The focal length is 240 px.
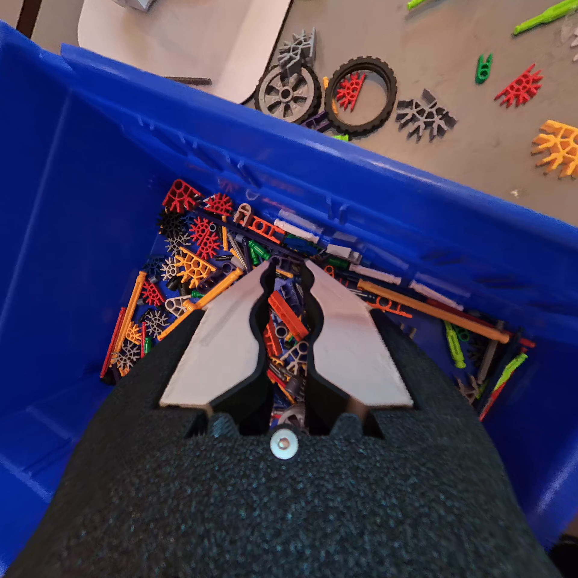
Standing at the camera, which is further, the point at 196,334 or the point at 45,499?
the point at 45,499

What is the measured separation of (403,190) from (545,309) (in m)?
0.09

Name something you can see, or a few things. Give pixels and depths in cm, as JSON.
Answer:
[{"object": "blue bin", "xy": [94, 150], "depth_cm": 13.3}, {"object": "grey wheel", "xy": [287, 94], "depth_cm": 16.9}, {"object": "black tyre", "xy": [359, 94], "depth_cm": 16.1}]

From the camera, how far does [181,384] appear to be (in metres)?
0.07

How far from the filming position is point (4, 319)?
0.13m

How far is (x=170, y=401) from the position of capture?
2.49 inches

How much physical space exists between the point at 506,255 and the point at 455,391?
0.148 ft

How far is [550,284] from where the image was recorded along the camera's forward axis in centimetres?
7.9

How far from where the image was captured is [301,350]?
16.8cm

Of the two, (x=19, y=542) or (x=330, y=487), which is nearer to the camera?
(x=330, y=487)

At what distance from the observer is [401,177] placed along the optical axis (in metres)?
0.06

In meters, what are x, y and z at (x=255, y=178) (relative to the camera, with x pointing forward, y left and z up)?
(0.116, 0.016, 0.053)

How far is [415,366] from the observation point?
0.238ft

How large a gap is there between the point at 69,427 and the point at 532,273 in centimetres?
26.4

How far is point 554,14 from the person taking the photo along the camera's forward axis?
0.440ft

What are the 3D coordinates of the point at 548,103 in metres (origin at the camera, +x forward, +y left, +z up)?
(0.140, -0.150, 0.107)

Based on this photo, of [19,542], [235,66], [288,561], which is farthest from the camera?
[235,66]

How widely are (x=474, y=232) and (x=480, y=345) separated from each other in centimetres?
11.3
